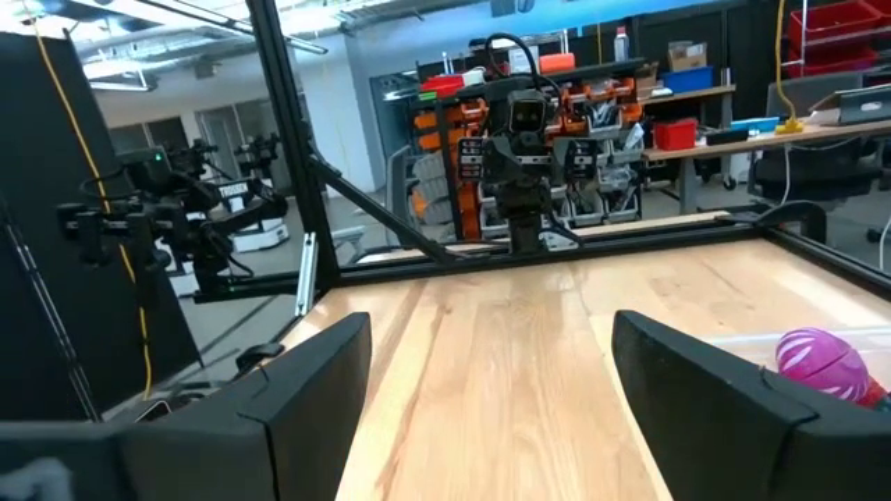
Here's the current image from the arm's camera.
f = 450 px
how much further forward from the gripper tips to the pink ball
Reply in plain English.

166 mm forward.

From the jaws, how far left or right is the pink ball? Reply in plain English.

Roughly 244 mm to the right.

Per the end effector's camera, does it need to go up or down to point at the pink ball? Reply in plain English.

Shift down.

